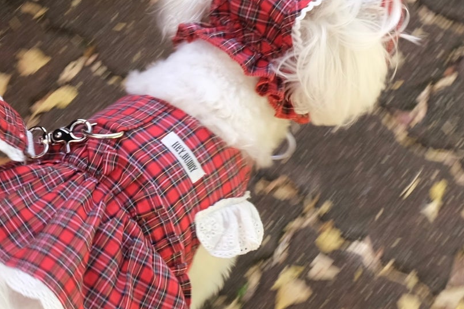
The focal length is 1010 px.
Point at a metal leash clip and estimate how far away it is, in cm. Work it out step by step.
Pixel: (66, 136)
Edge pixels: (33, 141), (123, 131)
Size in the image = sqrt((123 - 33)^2 + (141 - 131)^2) = 91 px
Real size ≈ 5.8 cm
Distance from the camera = focal length * real size / size in the image = 1010 * 5.8 / 91 = 64.4 cm
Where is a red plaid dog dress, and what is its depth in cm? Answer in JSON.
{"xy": [112, 238], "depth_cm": 60.2}
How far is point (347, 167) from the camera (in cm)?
80.5
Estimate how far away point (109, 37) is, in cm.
85.1
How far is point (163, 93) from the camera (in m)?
0.658
